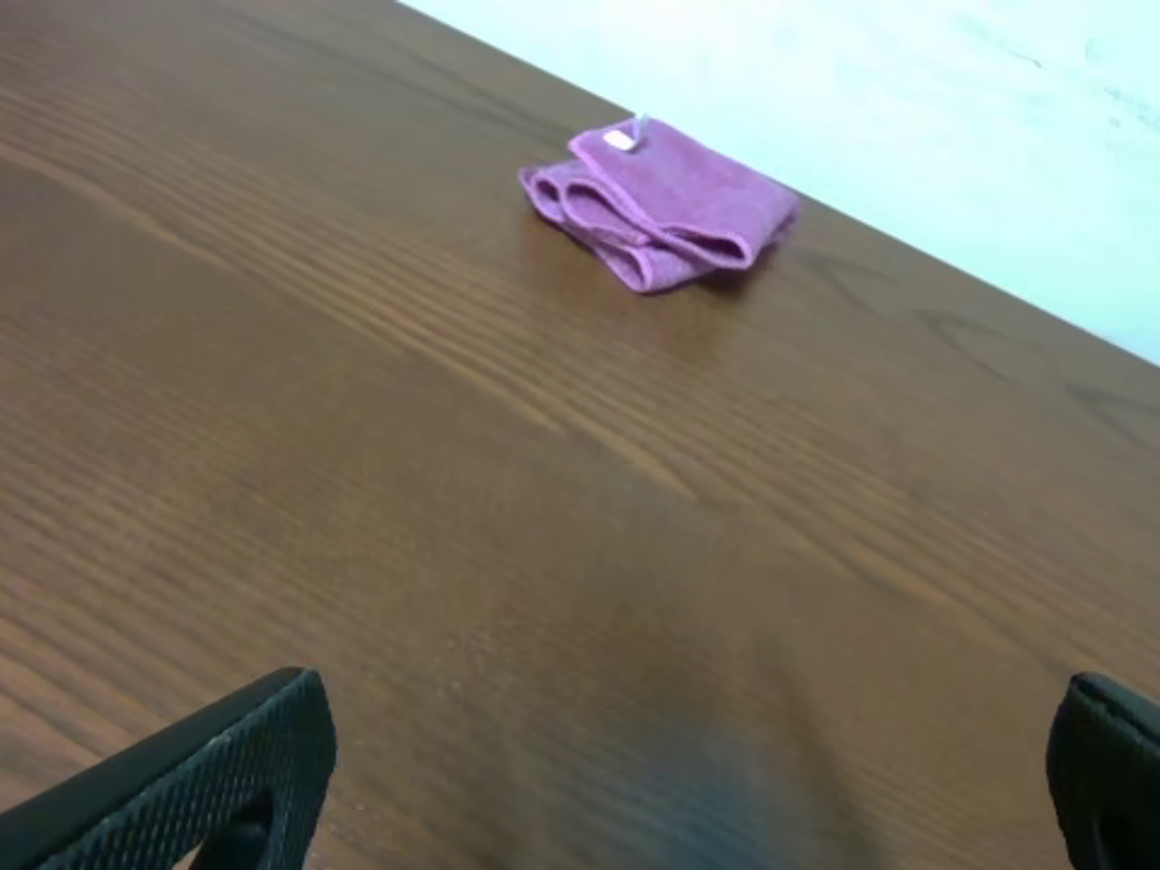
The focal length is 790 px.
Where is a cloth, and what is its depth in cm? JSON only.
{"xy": [675, 213], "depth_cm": 42.8}
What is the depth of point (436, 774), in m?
0.220
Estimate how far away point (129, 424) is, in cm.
26.6
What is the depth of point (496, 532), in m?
0.285
